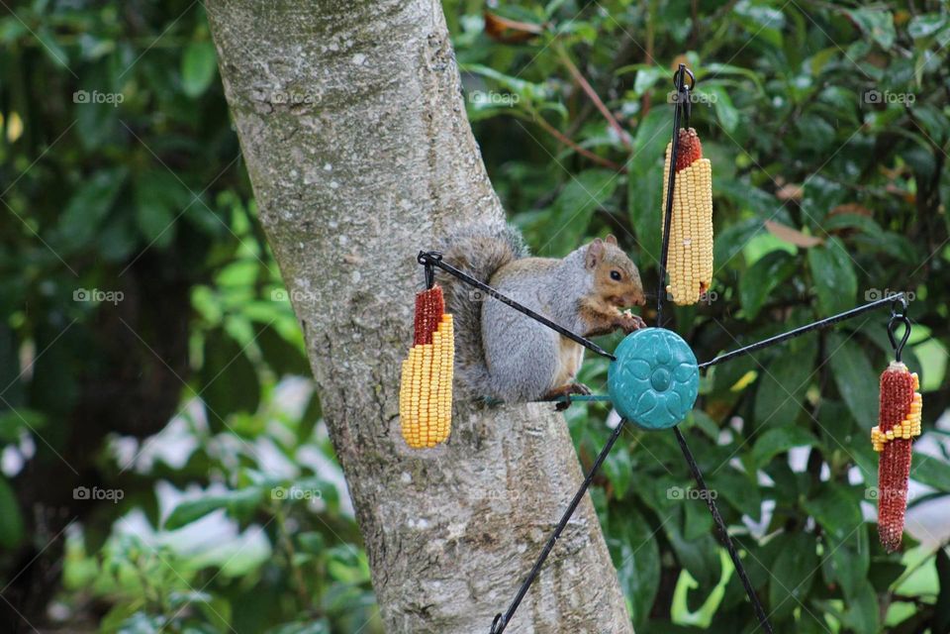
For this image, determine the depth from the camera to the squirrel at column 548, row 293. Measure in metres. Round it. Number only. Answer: 1.64
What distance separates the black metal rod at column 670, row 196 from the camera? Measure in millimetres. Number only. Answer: 1508
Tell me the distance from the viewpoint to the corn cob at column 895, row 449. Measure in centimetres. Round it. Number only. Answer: 154
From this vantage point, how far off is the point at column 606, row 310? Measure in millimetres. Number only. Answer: 1626
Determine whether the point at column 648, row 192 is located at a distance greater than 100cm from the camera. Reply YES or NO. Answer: YES.
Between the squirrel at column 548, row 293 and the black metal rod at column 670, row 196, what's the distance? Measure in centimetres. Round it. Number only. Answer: 19
